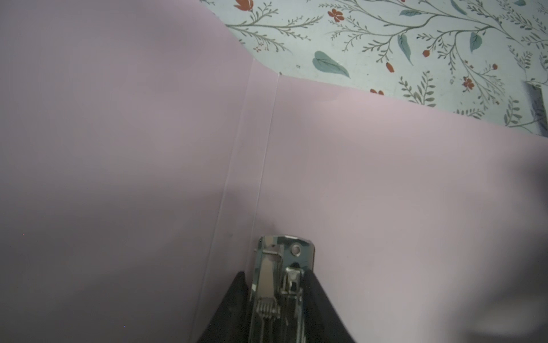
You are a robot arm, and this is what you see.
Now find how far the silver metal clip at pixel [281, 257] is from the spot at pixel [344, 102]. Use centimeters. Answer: Best guess: 11.1 cm.
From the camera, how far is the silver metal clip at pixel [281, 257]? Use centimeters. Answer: The camera is 9.8 cm from the silver metal clip at pixel [281, 257].
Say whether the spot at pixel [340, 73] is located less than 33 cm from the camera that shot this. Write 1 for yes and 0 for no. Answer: 1
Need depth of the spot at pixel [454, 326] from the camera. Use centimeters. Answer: Looks like 10.8 cm.
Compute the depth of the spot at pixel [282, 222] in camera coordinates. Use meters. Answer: Its depth is about 0.111 m.
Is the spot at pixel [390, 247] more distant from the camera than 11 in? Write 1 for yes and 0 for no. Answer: 0
